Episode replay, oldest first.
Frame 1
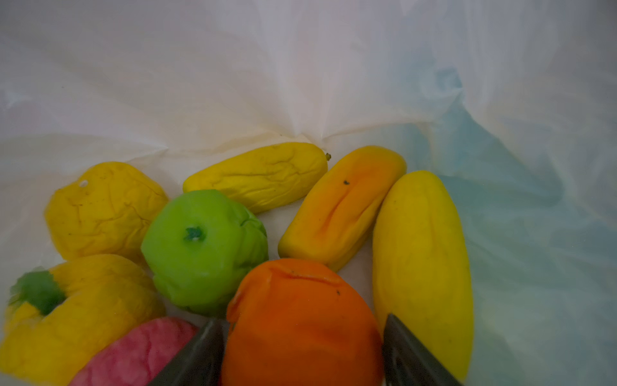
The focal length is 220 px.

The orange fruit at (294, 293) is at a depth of 83 mm.
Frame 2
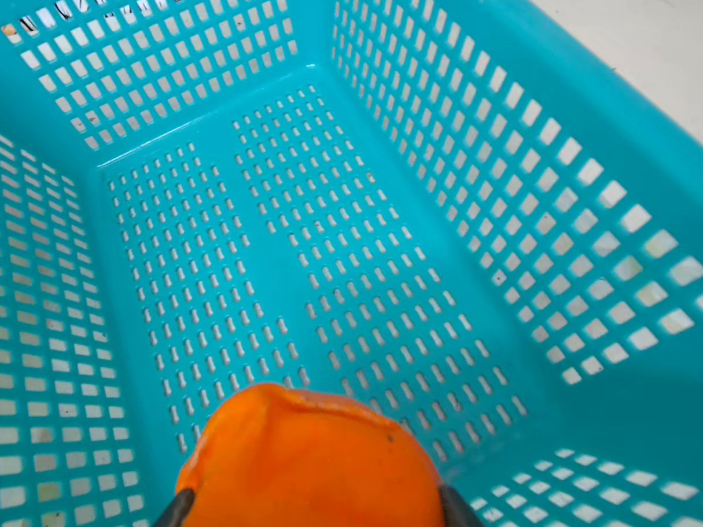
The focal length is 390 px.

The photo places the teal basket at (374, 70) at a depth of 253 mm.
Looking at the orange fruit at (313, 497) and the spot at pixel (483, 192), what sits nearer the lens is the orange fruit at (313, 497).
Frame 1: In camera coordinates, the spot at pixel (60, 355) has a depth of 92 mm.
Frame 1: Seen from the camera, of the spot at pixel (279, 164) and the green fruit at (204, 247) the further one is the spot at pixel (279, 164).
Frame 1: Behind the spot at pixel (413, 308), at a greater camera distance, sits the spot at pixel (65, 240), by 24 mm.
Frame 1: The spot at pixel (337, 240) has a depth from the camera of 134 mm.
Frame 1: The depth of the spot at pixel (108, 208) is 136 mm.
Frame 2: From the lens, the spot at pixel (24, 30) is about 219 mm away.
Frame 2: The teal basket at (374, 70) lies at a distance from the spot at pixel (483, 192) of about 108 mm.
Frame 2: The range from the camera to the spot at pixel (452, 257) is 231 mm.
